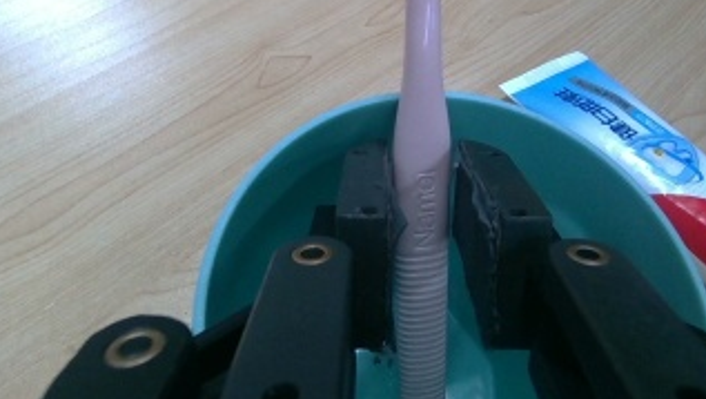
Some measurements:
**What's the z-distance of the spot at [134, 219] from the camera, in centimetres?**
About 19.3 cm.

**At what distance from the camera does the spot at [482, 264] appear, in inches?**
I'd estimate 3.2 in.

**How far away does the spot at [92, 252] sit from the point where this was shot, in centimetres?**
Somewhere near 18.5 cm.

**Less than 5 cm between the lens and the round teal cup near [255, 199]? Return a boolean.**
false

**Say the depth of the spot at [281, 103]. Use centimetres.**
That's 22.4 cm.

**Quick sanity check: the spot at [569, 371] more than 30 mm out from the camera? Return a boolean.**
true

